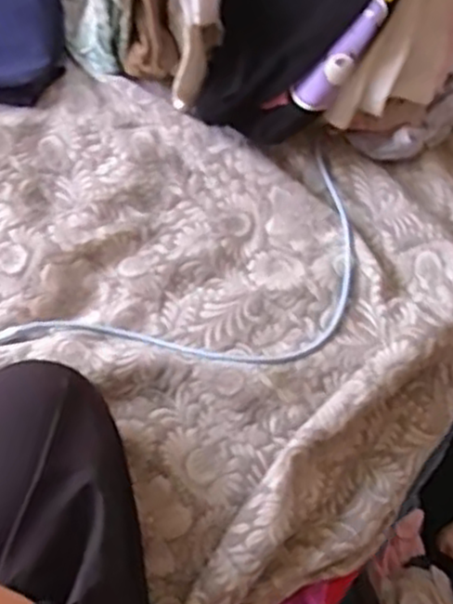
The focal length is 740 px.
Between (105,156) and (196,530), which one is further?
(105,156)

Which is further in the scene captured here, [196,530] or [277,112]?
[277,112]

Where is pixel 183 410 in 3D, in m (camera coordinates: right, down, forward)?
(-0.037, 0.091, 0.643)

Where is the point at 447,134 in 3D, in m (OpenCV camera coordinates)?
(0.240, -0.182, 0.803)

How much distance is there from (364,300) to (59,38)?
44.8 centimetres

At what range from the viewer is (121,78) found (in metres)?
0.80

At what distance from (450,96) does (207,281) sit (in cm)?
33.0

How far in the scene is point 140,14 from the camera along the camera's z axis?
0.70 meters

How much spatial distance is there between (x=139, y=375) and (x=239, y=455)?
106 millimetres

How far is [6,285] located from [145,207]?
0.530ft

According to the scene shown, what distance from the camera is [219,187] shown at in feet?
2.49

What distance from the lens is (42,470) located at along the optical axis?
484mm

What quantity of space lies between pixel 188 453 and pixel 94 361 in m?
0.11

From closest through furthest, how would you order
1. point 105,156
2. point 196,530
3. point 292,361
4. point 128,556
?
point 128,556 → point 196,530 → point 292,361 → point 105,156

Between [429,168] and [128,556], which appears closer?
[128,556]

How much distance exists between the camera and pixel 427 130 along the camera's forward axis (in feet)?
2.50

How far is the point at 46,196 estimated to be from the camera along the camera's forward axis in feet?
2.39

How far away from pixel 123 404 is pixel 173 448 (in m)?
0.06

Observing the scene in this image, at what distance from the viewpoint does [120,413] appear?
2.091 ft

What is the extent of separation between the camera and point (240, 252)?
2.396 ft

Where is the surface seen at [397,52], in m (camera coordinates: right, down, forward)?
(0.162, -0.236, 0.689)

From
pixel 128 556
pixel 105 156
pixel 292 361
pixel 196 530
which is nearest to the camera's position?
pixel 128 556

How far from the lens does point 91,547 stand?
0.48 meters
